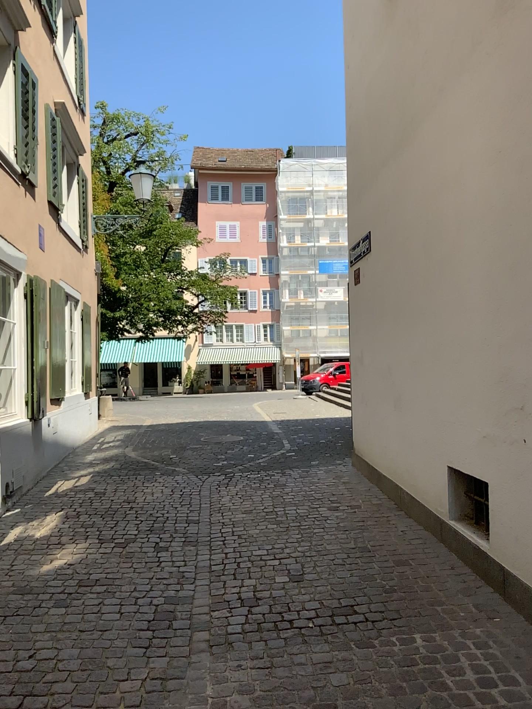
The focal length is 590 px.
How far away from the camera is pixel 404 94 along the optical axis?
472 cm

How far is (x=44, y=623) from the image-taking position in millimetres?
3137

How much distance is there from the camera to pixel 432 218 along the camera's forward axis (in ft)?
13.9

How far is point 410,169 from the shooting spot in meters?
4.66

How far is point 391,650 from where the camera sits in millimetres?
2770

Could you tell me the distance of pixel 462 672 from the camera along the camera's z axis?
2.57 meters

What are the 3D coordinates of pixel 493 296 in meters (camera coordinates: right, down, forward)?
(1.28, -0.32, 3.34)

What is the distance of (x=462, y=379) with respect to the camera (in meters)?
3.80

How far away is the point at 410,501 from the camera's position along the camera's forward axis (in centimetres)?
494

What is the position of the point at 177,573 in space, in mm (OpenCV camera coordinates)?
(-577, 1421, 3812)

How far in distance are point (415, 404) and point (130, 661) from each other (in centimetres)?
284

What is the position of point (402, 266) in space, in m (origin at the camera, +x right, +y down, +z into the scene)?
(1.13, -0.72, 4.96)

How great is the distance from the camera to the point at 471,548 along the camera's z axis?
149 inches

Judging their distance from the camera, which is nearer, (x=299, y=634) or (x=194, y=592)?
(x=299, y=634)

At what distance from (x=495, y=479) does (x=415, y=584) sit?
79 cm

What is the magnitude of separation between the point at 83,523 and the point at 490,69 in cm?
443

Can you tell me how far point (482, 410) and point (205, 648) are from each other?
2020 mm

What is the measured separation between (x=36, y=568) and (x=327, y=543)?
1997 mm

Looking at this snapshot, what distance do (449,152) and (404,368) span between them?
1.81m
